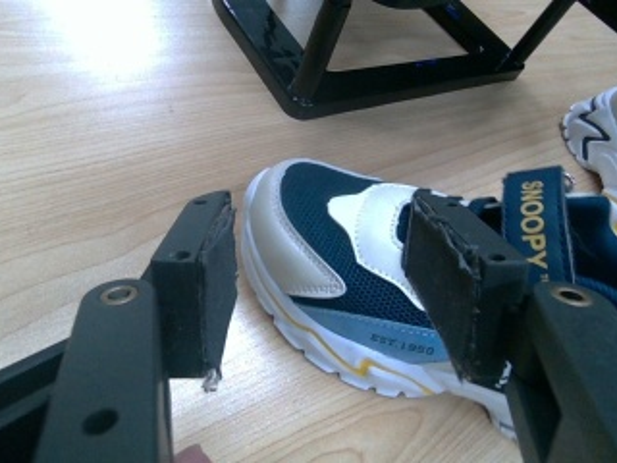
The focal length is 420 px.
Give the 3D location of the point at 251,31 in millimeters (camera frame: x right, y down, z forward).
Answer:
(-40, -141, 294)

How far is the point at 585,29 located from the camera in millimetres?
539

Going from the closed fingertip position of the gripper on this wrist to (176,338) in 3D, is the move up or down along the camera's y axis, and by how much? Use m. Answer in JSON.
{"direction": "down", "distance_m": 0.019}

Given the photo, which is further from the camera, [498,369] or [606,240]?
[606,240]

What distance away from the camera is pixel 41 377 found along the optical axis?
66 mm

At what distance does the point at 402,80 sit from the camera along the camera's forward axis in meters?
0.323

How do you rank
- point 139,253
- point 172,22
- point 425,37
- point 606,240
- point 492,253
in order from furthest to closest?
point 425,37 > point 172,22 > point 139,253 > point 606,240 > point 492,253

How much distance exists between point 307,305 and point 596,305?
11.6 centimetres

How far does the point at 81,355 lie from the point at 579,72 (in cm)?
55.4

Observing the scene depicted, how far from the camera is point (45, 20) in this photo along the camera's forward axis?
255 millimetres

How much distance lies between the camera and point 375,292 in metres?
0.170

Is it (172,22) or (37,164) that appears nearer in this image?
(37,164)

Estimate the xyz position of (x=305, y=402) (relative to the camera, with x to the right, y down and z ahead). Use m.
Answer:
(-0.001, 0.074, 0.182)

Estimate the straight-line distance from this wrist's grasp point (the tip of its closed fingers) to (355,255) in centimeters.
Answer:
6.4

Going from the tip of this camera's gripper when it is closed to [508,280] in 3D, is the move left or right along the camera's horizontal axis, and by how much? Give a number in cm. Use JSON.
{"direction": "right", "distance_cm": 3.0}

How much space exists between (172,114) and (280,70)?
8.1 centimetres

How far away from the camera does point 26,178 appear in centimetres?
19.5

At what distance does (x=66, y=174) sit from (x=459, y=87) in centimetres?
30.9

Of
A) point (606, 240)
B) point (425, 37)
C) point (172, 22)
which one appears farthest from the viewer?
point (425, 37)

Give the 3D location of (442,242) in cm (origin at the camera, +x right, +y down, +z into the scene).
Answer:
(2.9, 0.2, 9.2)

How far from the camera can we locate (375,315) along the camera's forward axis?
170 millimetres

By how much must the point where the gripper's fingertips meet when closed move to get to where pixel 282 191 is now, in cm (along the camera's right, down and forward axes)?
(-1.8, -1.9, 7.2)

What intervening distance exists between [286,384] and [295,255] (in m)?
0.058

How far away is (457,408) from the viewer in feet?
0.667

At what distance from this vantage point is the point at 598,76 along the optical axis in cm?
47.5

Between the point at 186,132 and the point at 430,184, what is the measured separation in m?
0.162

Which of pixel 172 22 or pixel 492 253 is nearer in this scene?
pixel 492 253
